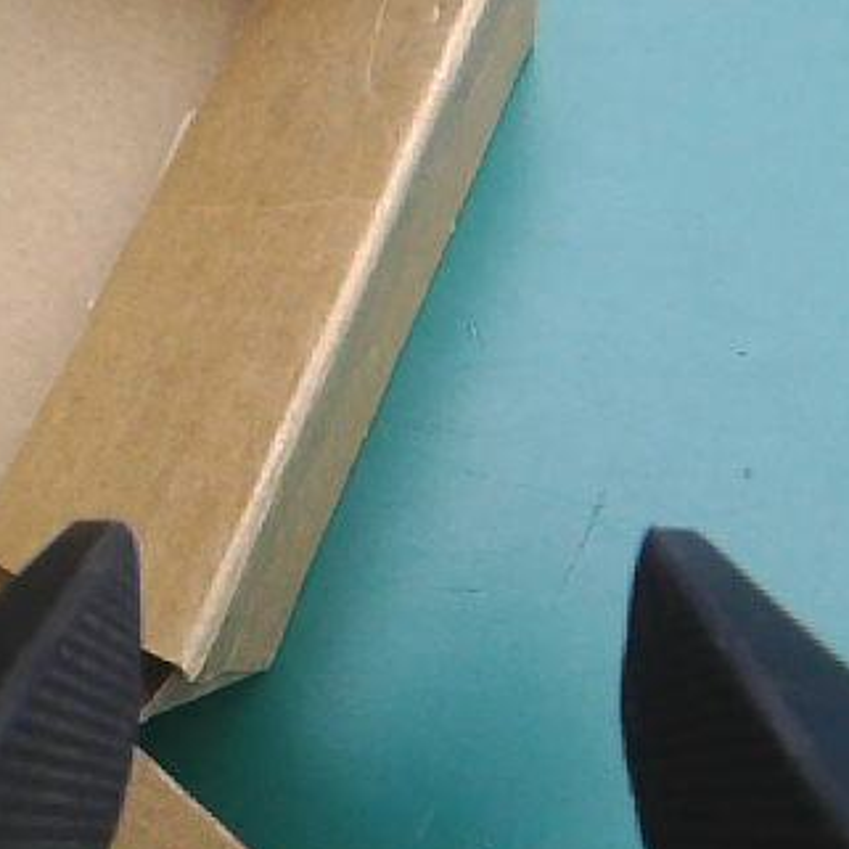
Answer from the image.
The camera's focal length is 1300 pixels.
left or right to line up w/ the box at pixel (19, 72)? Format: JSON
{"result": "left"}
